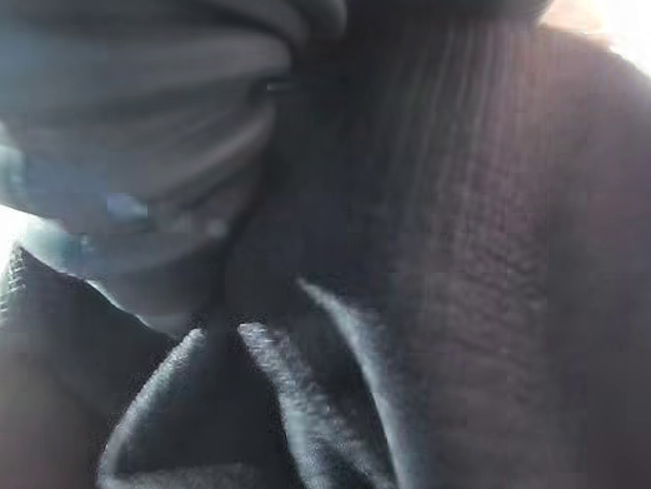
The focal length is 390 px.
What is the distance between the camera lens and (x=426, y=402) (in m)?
0.045

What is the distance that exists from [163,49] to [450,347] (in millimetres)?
48

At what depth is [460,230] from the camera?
2.25 inches

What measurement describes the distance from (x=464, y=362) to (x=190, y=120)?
47mm

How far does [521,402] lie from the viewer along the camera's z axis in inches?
1.96

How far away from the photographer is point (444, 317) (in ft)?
0.168

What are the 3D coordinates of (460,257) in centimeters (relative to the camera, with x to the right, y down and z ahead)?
(1.9, 0.2, 5.6)

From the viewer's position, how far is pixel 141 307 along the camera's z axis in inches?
2.57

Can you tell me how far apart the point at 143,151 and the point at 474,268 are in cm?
4.7

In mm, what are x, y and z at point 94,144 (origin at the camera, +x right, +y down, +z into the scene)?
(-28, -12, 49)

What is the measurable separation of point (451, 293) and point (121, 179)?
46 millimetres

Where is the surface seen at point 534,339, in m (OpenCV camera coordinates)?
(0.030, 0.014, 0.056)

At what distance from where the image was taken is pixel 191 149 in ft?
0.180

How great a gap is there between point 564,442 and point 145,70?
0.230ft

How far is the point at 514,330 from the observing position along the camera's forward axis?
5.5 cm

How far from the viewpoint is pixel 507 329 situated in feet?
0.178

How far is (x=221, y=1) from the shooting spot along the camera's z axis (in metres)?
0.047
